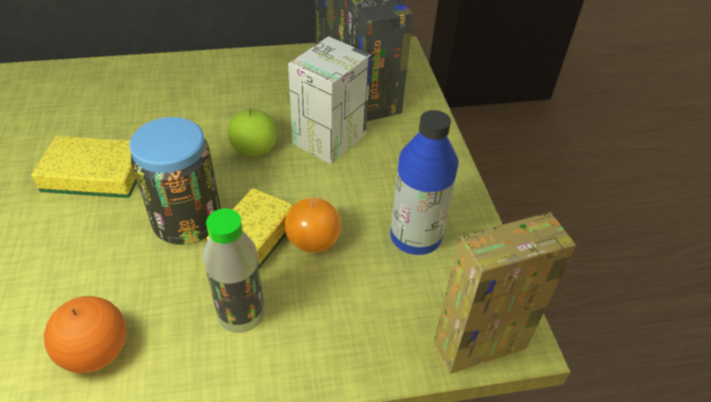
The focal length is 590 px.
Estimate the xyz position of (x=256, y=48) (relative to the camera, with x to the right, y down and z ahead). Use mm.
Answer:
(-160, -247, 964)

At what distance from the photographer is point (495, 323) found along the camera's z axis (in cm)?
53.5

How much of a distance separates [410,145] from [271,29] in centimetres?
60.5

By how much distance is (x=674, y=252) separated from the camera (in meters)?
1.60

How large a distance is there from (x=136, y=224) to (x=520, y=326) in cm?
44.5

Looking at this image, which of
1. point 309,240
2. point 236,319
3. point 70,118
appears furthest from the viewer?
point 70,118

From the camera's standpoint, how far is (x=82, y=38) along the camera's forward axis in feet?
3.45

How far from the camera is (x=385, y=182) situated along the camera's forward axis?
0.76 meters

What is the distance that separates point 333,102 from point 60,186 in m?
0.34

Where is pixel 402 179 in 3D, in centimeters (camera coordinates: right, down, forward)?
(4.8, -2.2, 61.7)

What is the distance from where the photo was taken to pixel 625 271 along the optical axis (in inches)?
61.07

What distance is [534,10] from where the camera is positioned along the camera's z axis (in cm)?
178.3

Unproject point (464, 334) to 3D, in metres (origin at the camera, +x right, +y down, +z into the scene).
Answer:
(0.097, 0.119, 0.529)

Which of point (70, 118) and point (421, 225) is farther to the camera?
point (70, 118)

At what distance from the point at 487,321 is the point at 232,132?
0.40 metres

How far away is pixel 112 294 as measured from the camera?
631 millimetres

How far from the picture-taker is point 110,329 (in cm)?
54.4

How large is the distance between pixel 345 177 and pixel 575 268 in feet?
3.30

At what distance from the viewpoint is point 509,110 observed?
79.11 inches

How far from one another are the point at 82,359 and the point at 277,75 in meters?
0.52

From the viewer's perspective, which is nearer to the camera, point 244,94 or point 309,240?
point 309,240

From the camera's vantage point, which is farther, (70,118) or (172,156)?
(70,118)

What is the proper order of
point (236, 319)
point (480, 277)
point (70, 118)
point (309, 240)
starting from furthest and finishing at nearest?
1. point (70, 118)
2. point (309, 240)
3. point (236, 319)
4. point (480, 277)
